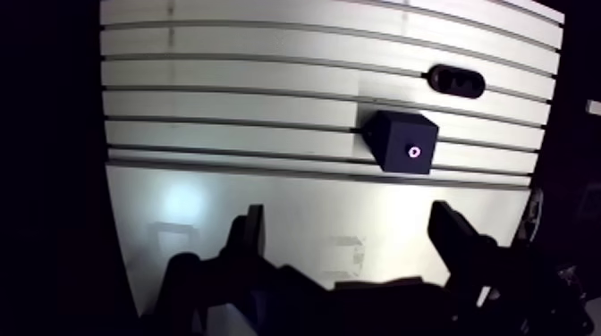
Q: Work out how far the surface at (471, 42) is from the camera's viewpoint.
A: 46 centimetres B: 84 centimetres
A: A
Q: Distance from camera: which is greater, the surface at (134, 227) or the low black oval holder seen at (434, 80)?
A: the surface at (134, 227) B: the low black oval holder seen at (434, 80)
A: A
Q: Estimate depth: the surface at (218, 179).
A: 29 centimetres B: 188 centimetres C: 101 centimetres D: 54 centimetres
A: D
